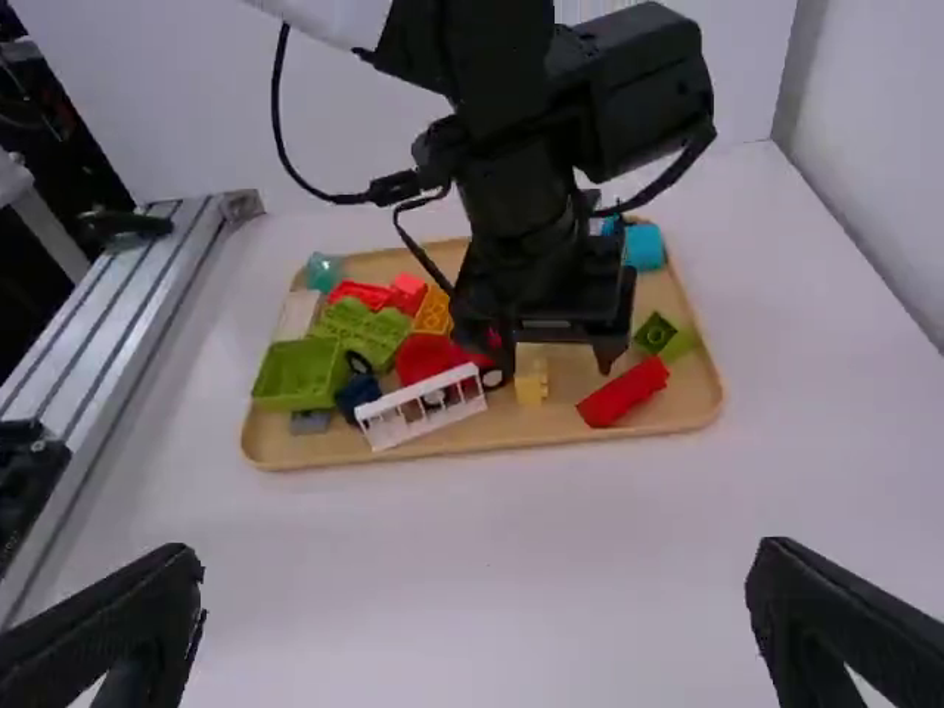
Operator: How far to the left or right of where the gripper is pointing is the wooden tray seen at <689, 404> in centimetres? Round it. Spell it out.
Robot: right sixteen centimetres
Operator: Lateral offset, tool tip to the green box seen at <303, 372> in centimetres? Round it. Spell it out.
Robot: left fifteen centimetres
